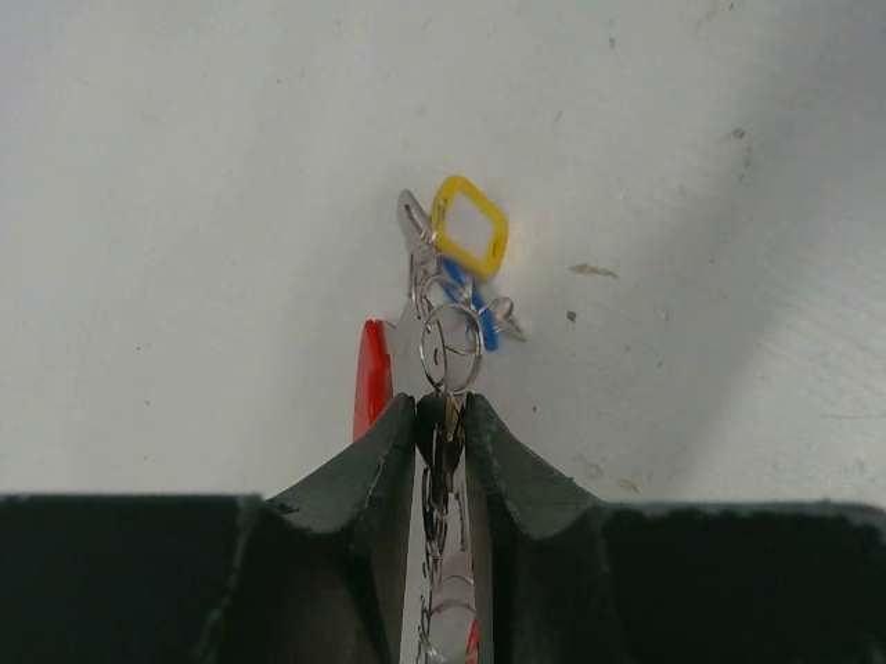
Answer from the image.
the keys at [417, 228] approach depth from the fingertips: 77 mm
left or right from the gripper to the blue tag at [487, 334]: right
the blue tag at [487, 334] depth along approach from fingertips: 43 mm
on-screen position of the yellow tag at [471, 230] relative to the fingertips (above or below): above
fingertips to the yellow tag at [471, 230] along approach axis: 71 mm
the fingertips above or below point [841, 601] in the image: above
